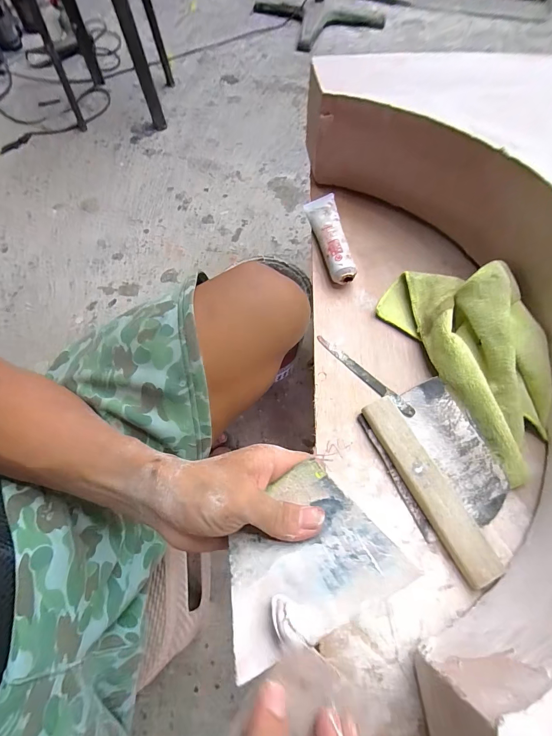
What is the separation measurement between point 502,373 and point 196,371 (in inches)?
13.32

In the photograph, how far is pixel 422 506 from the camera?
1.138 feet

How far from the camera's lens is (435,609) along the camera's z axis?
0.32 m

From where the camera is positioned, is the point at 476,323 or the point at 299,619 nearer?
the point at 299,619

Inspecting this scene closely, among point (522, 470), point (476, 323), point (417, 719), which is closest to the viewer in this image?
point (417, 719)

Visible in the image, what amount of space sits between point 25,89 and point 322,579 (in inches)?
65.08

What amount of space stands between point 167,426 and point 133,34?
105.5 cm

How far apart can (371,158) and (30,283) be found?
81.1cm

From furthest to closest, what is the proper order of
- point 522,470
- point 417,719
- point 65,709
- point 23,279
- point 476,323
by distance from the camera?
point 23,279
point 476,323
point 522,470
point 417,719
point 65,709

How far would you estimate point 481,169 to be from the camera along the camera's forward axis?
16.02 inches

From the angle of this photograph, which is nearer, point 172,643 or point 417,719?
point 417,719

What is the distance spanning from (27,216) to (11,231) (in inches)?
2.66

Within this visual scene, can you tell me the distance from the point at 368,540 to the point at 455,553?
0.18 meters

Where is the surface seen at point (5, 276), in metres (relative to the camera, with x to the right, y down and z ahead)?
(-0.663, -0.224, 0.788)

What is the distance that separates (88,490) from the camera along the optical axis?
0.26 meters

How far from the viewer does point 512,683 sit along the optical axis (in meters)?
0.20

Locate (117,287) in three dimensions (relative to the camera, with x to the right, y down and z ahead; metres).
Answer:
(-0.383, -0.194, 0.780)

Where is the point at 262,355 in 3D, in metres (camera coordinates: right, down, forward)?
(-0.014, -0.013, 0.336)

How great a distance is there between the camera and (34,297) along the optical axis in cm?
76.8

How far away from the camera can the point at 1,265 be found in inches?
31.52

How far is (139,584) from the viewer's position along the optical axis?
33.5cm

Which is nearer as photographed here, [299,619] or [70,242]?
[299,619]

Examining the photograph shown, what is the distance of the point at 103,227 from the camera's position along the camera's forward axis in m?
0.86
